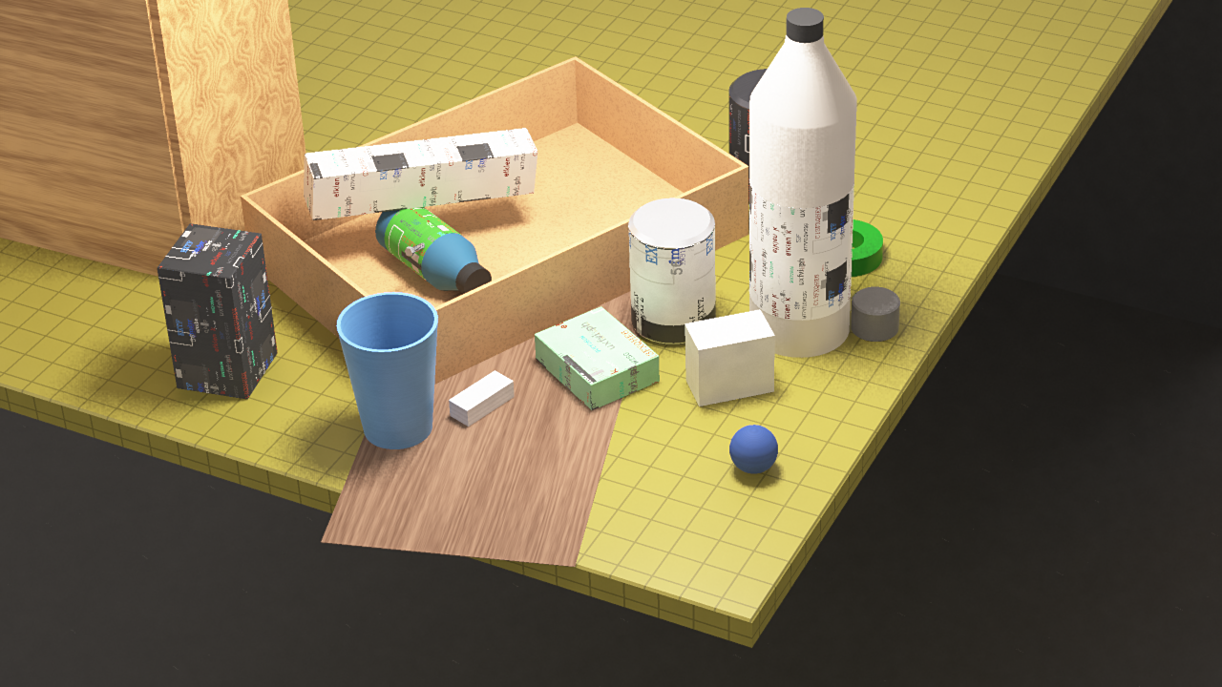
**Question:** Which is closer: the cup at column 391, row 365, the point at column 494, row 239?
**Answer:** The cup at column 391, row 365.

**Question:** For the point at column 1048, row 322 and the point at column 883, row 303, how much farther from the camera is the first? [feet] Roughly is fine.
**Answer:** 5 feet.

**Question:** Give me the depth of the box at column 218, row 310. [feet] Roughly is fine.
**Answer:** 7 feet.

